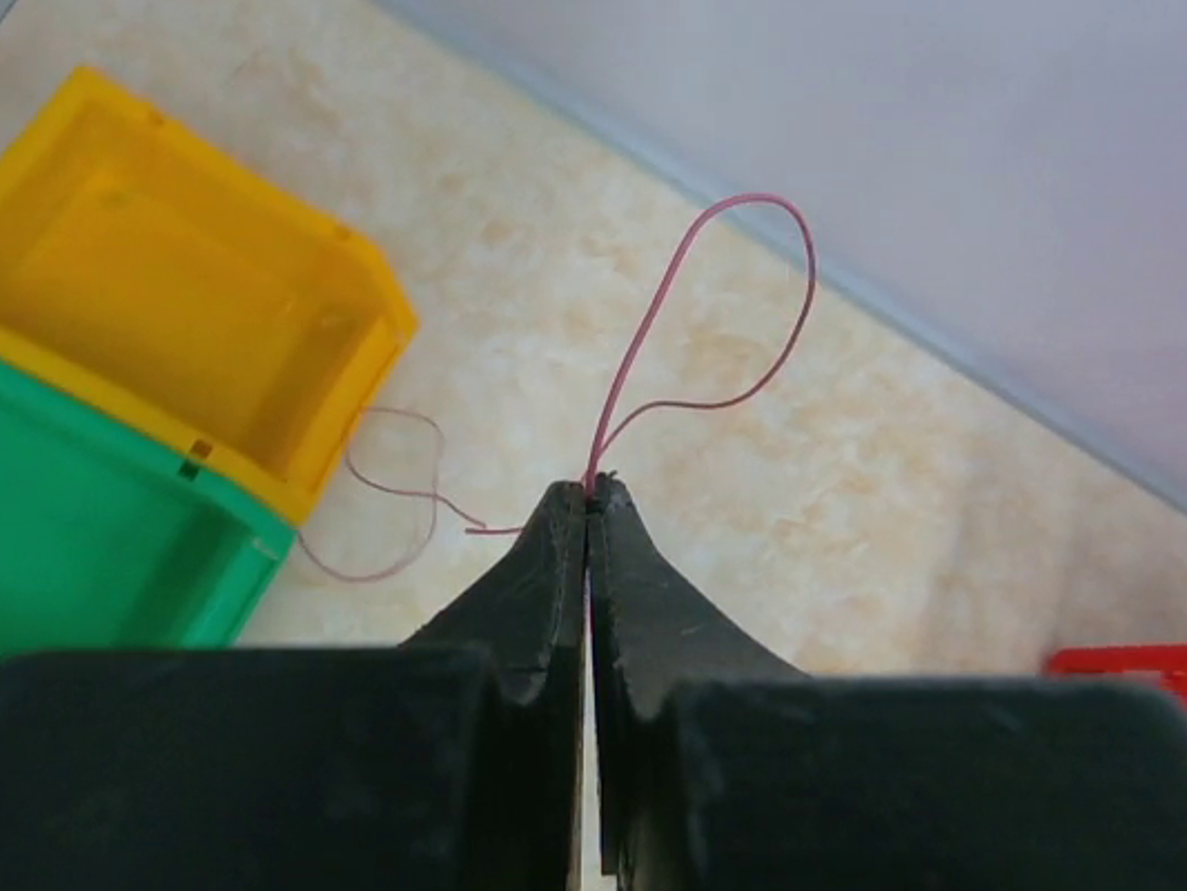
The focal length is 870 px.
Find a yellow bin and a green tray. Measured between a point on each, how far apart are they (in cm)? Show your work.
Yellow bin: pixel (130, 266), depth ≈ 42.0 cm
Green tray: pixel (25, 522), depth ≈ 38.7 cm
Difference in the image plane ≈ 12.3 cm
Depth difference = 42.0 - 38.7 = 3.3 cm
Total distance = √(difference in the image plane² + depth difference²) = √(12.3² + 3.3²) = 12.7 cm
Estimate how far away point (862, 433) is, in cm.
61.0
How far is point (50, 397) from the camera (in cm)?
32.9
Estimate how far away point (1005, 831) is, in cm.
3.0
